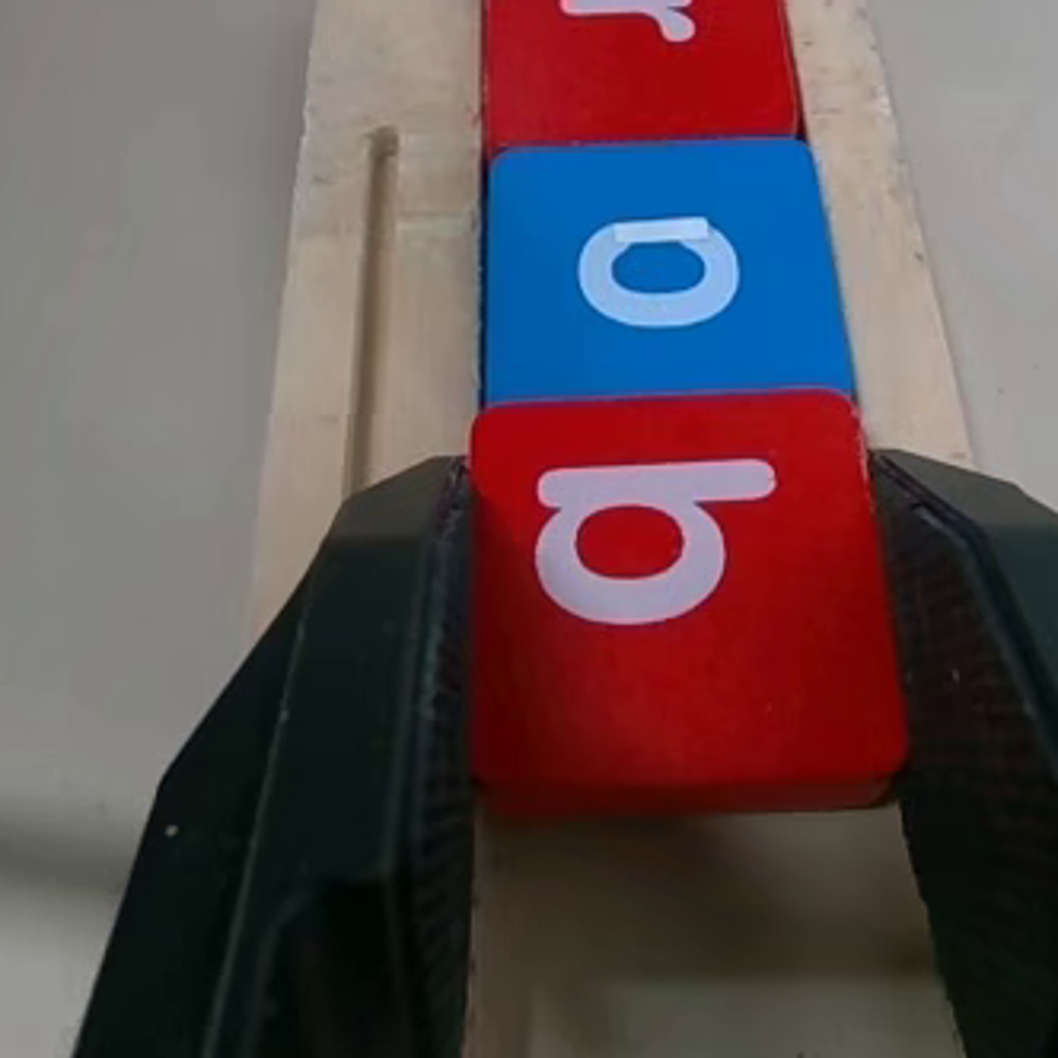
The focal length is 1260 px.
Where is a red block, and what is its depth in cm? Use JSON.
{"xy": [686, 658], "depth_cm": 8.6}
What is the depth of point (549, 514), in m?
0.093
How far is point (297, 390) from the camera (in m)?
0.115
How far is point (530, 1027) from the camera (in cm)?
8.8
